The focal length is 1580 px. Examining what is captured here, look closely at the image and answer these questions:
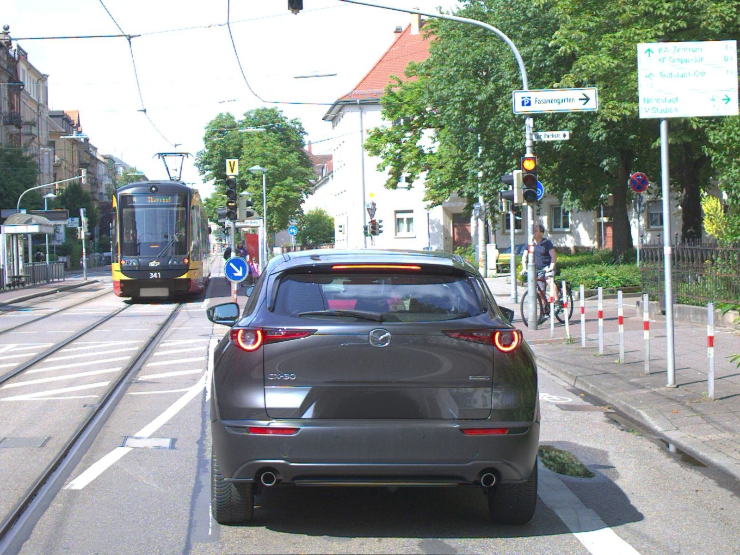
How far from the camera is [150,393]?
648 inches

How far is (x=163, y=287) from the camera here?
43.7 meters

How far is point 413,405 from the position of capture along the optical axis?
8241 mm

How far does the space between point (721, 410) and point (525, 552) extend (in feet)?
22.2

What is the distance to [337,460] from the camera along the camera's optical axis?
317 inches

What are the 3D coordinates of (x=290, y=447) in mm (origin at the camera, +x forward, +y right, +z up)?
(8058, -404, -858)

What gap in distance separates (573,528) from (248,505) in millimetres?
1872

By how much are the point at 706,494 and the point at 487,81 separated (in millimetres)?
38533

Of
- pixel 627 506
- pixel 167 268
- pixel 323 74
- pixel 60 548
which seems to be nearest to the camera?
pixel 60 548

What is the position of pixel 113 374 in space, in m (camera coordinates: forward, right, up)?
(19.25, -3.12, -1.17)

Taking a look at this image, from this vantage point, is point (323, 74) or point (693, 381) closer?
point (693, 381)

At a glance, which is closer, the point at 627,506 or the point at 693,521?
the point at 693,521

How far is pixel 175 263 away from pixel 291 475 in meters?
36.3

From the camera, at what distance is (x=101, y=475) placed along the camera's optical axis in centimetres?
1062

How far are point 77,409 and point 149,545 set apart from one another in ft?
23.1

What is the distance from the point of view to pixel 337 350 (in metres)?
8.09

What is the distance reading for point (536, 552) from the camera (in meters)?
8.05

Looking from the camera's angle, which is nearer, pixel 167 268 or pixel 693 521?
pixel 693 521

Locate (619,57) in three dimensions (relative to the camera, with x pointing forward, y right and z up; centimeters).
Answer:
(3470, 544, 477)

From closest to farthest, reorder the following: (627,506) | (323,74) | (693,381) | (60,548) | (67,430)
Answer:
(60,548) < (627,506) < (67,430) < (693,381) < (323,74)

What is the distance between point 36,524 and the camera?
8.75 metres

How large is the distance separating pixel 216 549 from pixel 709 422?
23.1ft

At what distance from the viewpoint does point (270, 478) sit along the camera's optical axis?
27.8 feet
